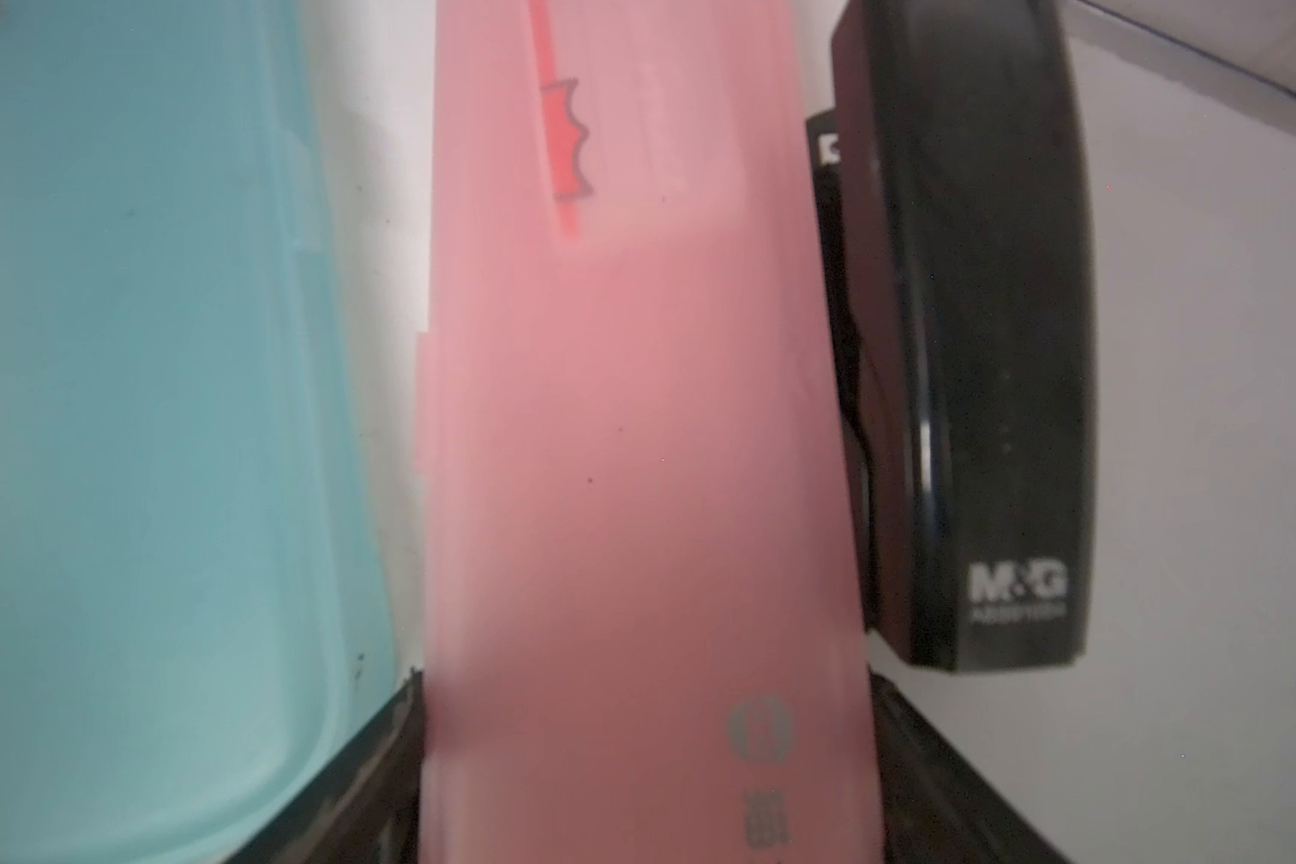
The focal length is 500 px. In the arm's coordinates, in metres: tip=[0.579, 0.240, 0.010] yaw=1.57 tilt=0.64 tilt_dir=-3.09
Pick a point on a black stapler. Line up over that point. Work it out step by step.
Black stapler: pixel (981, 358)
Going straight down, the gripper lands at: (660, 706)
Offset right in the image ≈ 0.040 m
Offset up in the image ≈ 0.052 m
Image right, in the arm's axes = (cos(yaw), sin(yaw)) = (cos(1.57), sin(1.57)) = (0.001, 1.000)
Image up, in the arm's axes = (-sin(yaw), cos(yaw)) = (-1.000, 0.001)
Move = offset right · image right + offset up · image up = 0.040 · (0.001, 1.000) + 0.052 · (-1.000, 0.001) = (-0.052, 0.040) m
New position = tip + move = (0.579, 0.240) + (-0.052, 0.040) = (0.527, 0.280) m
Length of the move = √((-0.052)² + 0.040²) = 0.066 m
Lined up already (within 0.02 m)? 0.066 ≥ 0.02, so no
